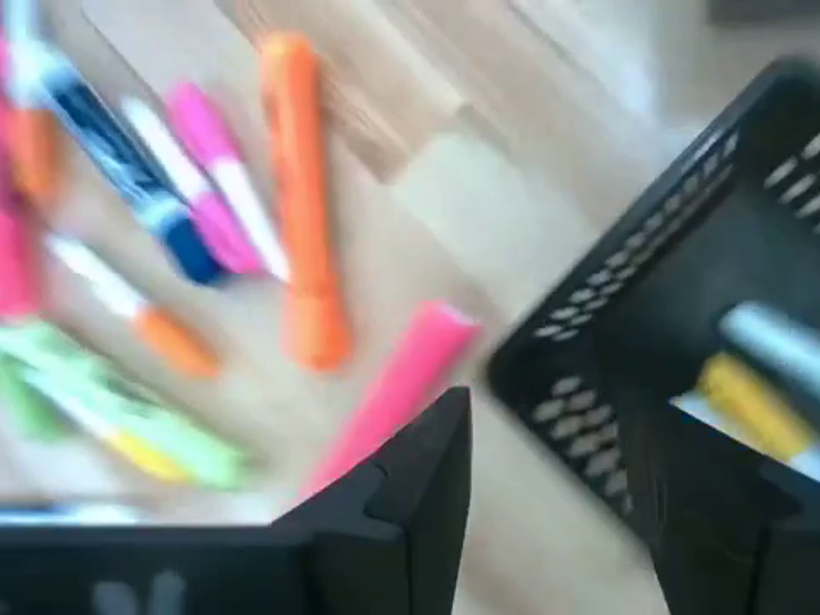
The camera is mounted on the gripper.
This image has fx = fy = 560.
(1) The pink marker located at (204, 134) sideways from the fingers: how far?
a: right by 12 cm
b: left by 12 cm
Solution: b
(2) What left/right and up/down correction puts the orange highlighter located at (291, 65) dead ahead of the jaws?
a: right by 8 cm / up by 7 cm
b: right by 8 cm / down by 7 cm
c: left by 8 cm / down by 7 cm
d: left by 8 cm / up by 7 cm
Solution: d
(3) Approach-axis distance from fingertips to the pink marker located at (204, 134), please.
a: 115 cm
b: 13 cm
c: 26 cm
d: 55 cm
Solution: b
(4) Where is the pink marker located at (204, 134) vertically relative to where my hand is pointing, in the wrist camera image?
a: up by 4 cm
b: down by 4 cm
Solution: a
(5) How far back from the lens is the orange highlighter located at (291, 65)?
a: 20 cm
b: 13 cm
Solution: a
